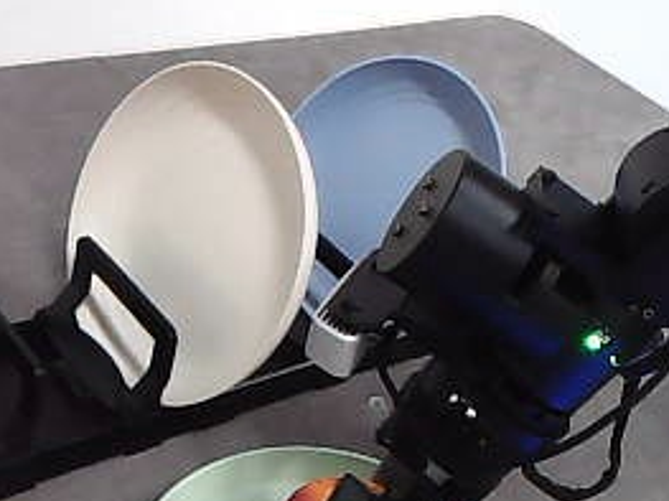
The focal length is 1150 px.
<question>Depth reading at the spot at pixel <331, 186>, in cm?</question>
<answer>around 79.5 centimeters</answer>
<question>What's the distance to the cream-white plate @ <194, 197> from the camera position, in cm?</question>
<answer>around 70.9 centimeters</answer>
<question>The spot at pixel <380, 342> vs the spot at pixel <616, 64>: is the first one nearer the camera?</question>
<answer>yep</answer>
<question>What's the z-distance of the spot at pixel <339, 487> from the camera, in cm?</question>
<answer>around 53.7 centimeters</answer>
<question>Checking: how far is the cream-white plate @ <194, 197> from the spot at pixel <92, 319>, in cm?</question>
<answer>around 10.2 centimeters</answer>
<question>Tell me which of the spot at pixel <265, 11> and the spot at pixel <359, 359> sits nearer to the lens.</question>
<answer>the spot at pixel <359, 359></answer>
